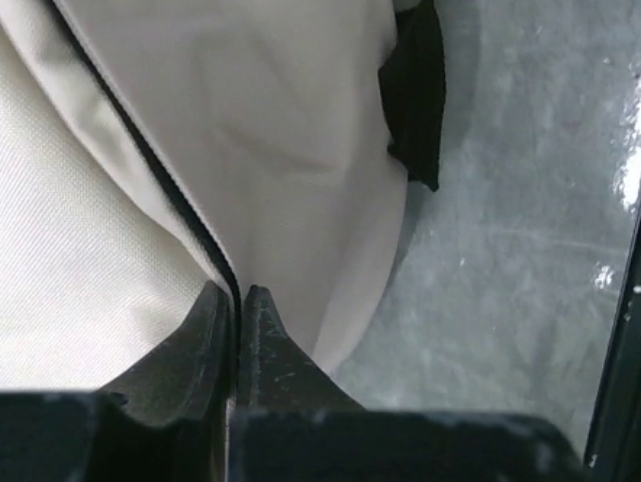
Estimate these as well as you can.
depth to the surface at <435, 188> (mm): 246
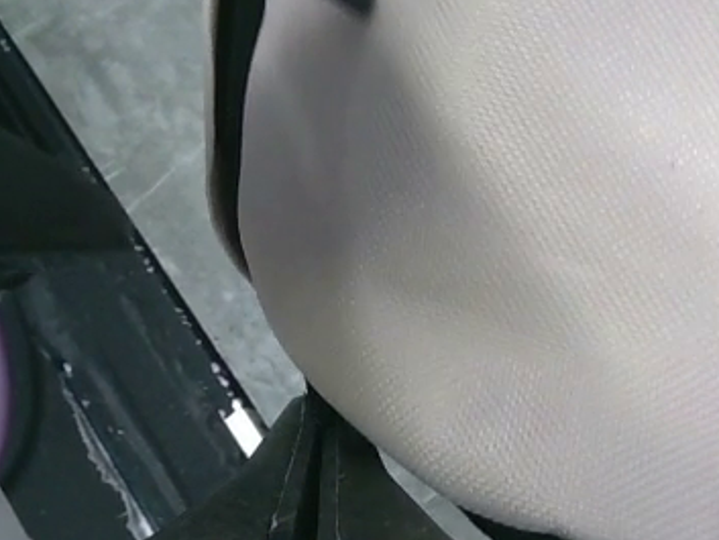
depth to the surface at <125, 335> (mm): 320
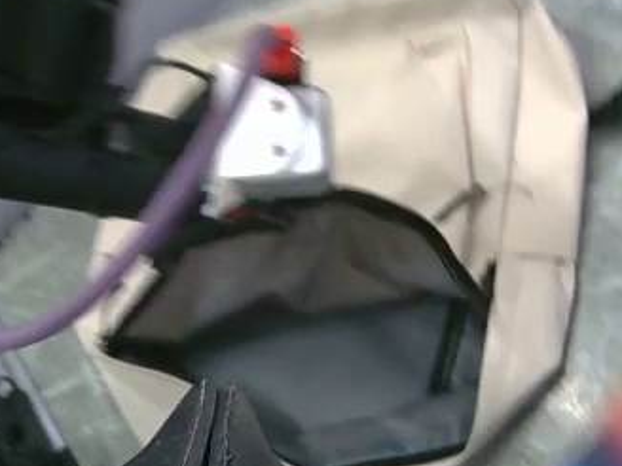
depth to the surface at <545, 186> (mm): 491
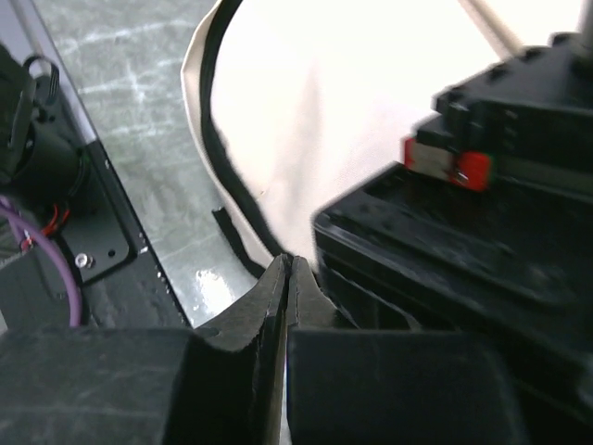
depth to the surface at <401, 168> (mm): 85
